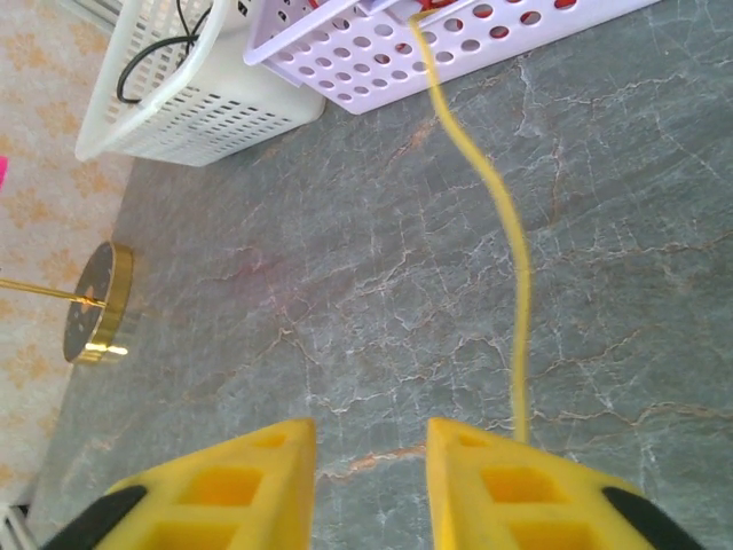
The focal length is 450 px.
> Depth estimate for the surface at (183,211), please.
I'd say 0.463 m.
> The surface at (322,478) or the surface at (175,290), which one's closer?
The surface at (322,478), I think.
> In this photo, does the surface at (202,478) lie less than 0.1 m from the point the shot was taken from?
yes
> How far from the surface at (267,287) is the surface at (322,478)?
The distance is about 0.138 m.
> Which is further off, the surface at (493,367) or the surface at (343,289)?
The surface at (343,289) is the more distant one.
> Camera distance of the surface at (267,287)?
Somewhere near 0.317 m.
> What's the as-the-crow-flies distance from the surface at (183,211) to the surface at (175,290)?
~0.091 m
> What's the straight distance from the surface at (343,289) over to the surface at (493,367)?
My estimate is 0.106 m.
